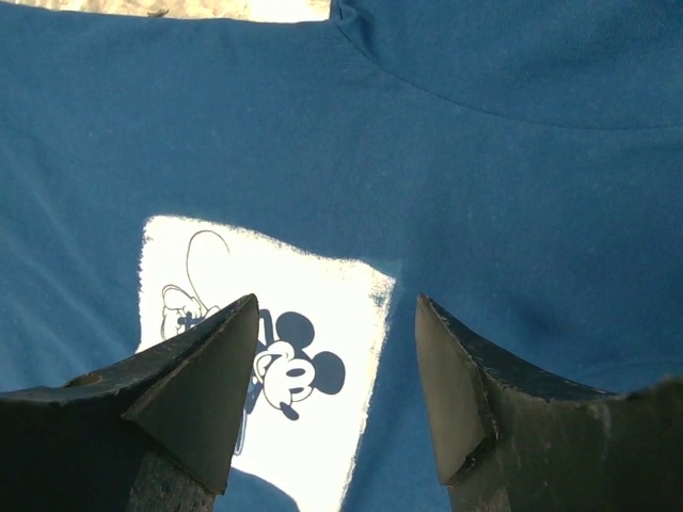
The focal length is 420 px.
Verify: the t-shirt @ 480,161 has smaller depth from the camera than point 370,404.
Yes.
